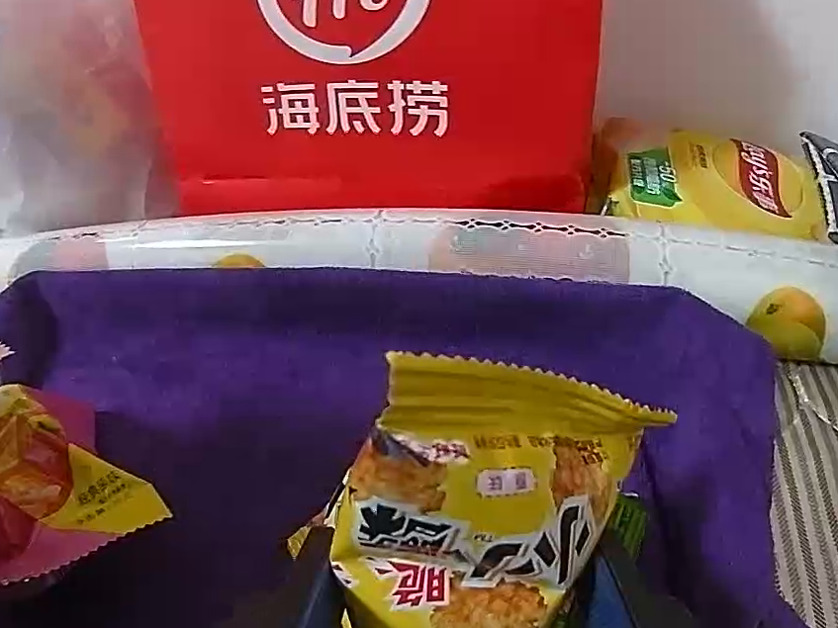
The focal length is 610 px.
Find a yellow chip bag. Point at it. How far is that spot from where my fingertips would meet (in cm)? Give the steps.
Where the fingertips would meet: at (467, 556), depth ~ 12.9 cm
Yellow chip bag: at (474, 502), depth ~ 9.6 cm
Forward = object depth - fingertip depth = 9.6 - 12.9 = -3.3 cm
Right of the fingertips ~ 0.1 cm
Down from the fingertips ~ -1.8 cm
Straight-line distance = sqrt(forward**2 + right**2 + down**2) = sqrt((-3.3)**2 + 0.1**2 + (-1.8)**2) = 3.8 cm
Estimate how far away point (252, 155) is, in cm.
29.0
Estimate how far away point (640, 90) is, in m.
0.338
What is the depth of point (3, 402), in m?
0.159
